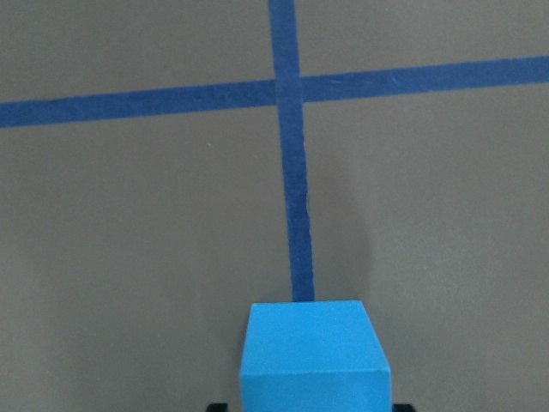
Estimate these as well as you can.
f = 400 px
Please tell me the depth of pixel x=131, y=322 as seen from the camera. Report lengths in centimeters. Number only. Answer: 18.0
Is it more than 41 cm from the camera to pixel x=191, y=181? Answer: nope
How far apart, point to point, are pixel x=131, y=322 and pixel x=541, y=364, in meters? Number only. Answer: 0.189
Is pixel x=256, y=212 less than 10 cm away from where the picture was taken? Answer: nope
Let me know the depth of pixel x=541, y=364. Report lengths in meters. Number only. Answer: 0.181
